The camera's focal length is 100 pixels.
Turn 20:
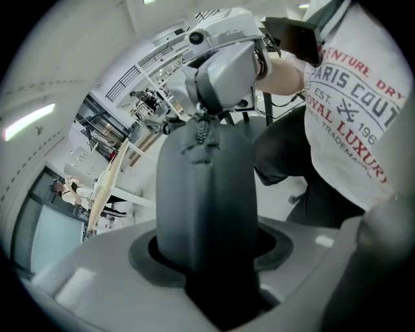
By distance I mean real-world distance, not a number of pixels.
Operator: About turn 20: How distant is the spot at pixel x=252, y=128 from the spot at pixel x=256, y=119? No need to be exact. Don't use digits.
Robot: sixteen centimetres
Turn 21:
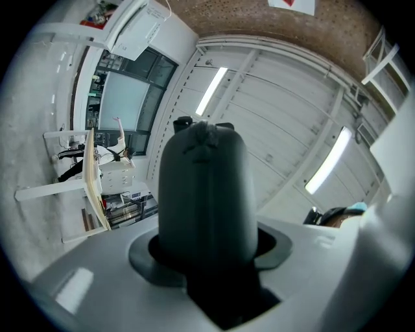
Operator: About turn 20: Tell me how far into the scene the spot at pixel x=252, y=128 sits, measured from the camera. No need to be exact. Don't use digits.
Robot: eighty-six centimetres
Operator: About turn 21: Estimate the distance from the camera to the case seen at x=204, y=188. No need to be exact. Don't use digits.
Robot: eight centimetres
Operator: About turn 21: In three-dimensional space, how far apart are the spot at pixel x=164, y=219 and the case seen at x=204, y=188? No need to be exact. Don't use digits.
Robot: five centimetres
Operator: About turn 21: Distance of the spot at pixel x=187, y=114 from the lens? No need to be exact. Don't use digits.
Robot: two hundred sixty centimetres
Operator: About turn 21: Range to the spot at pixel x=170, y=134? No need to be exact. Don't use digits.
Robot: three hundred two centimetres
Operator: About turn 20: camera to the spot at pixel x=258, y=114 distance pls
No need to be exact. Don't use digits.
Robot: one hundred three centimetres
